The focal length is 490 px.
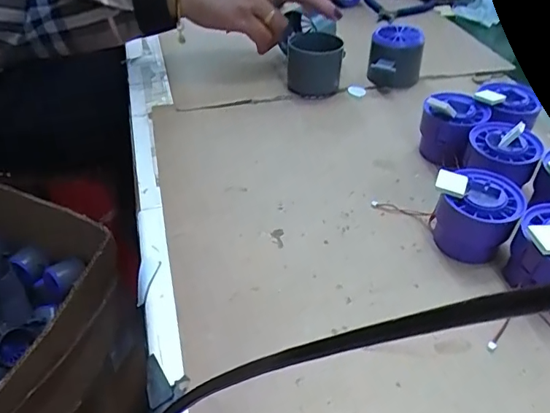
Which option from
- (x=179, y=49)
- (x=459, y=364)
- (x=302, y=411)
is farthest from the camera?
(x=179, y=49)

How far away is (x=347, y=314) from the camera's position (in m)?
0.325

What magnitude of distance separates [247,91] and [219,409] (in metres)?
0.368

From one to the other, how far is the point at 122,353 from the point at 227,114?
515 millimetres

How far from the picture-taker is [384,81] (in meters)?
0.548

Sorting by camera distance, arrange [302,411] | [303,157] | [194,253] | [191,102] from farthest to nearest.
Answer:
[191,102]
[303,157]
[194,253]
[302,411]

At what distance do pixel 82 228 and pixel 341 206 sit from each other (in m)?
0.497

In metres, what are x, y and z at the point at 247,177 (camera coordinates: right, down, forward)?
(-0.024, -0.025, 0.431)

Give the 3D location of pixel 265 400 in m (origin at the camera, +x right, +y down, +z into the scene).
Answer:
(-0.006, 0.109, 0.274)

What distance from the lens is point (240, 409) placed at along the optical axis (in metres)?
0.268

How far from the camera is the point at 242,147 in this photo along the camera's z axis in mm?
464

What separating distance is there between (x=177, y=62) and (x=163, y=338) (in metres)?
0.369

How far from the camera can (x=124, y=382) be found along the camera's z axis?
0.861 m

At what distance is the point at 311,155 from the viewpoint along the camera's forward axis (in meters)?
0.459

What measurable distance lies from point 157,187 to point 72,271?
45.5cm

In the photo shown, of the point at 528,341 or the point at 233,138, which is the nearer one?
the point at 528,341

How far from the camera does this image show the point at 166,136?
0.478m

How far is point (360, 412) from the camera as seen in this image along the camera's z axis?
10.87 inches

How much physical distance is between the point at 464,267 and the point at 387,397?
126 mm

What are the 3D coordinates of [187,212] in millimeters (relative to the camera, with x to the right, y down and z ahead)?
(-71, 5, 392)

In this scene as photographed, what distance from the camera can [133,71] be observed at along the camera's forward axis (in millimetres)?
608

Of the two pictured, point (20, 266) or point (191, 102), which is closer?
point (191, 102)

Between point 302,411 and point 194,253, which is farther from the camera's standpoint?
point 194,253
